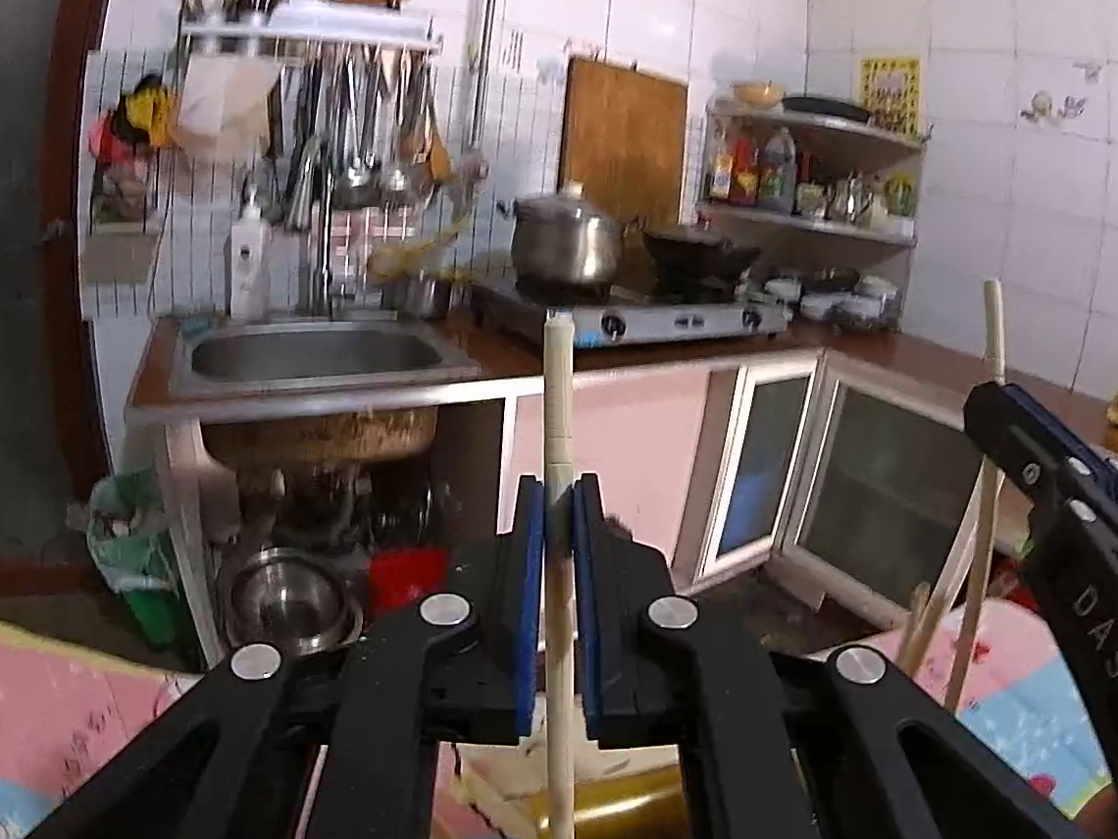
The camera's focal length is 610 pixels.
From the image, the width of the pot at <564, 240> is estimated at 24 cm.
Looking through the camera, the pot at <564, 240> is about 122 cm away.
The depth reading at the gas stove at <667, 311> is 126 cm.
